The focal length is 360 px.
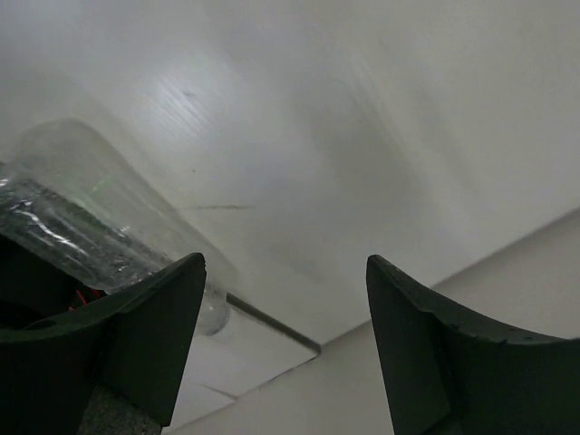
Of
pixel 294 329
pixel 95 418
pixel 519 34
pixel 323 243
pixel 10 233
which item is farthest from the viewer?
pixel 294 329

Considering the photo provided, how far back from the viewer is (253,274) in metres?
0.32

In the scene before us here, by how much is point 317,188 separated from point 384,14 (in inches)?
4.77

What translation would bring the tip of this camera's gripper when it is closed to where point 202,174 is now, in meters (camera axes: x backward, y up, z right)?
(-0.096, 0.047, -0.060)

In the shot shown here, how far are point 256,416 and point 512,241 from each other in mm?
354

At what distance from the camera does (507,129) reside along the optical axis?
256mm

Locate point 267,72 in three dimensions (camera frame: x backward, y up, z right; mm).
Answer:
(-207, 83, -18)

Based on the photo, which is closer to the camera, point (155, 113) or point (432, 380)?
point (432, 380)

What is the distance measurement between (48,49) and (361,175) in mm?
203

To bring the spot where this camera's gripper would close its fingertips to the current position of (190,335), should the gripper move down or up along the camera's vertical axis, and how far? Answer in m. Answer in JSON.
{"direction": "down", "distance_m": 0.026}

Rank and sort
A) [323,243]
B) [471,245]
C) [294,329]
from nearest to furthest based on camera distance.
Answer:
[323,243]
[471,245]
[294,329]

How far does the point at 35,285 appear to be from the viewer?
0.22 meters

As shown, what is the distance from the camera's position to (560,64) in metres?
0.23

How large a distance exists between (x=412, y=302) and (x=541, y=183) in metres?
0.28

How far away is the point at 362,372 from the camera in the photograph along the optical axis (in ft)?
1.25

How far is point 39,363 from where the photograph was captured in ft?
0.18

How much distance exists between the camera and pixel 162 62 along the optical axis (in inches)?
7.68

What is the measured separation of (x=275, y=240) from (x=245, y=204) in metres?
0.05

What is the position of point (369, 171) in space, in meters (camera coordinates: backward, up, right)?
(-0.264, 0.032, 0.053)

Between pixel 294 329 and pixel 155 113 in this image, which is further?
pixel 294 329

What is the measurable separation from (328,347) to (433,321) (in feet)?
1.22

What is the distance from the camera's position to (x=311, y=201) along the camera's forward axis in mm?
275

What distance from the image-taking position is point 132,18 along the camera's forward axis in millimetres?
179

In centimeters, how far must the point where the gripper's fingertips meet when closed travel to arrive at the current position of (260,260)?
16.5

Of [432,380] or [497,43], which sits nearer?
[432,380]

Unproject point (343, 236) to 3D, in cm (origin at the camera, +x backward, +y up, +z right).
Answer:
(-30.6, -1.9, 3.9)

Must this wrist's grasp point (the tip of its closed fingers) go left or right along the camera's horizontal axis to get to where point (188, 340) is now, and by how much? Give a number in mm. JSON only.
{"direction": "left", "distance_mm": 34}
